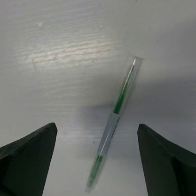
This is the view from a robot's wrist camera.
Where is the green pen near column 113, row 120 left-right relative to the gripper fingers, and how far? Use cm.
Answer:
Just about 1.6 cm to the right.
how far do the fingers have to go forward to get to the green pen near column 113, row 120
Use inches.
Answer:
Around 0.9 in to go.
